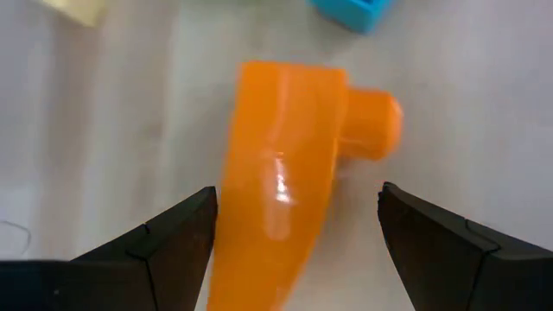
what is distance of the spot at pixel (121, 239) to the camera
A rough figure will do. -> Approximately 65 millimetres
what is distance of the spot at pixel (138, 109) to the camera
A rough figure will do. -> Approximately 143 millimetres
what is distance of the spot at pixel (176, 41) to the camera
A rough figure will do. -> Approximately 142 millimetres
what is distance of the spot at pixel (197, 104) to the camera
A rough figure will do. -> Approximately 137 millimetres
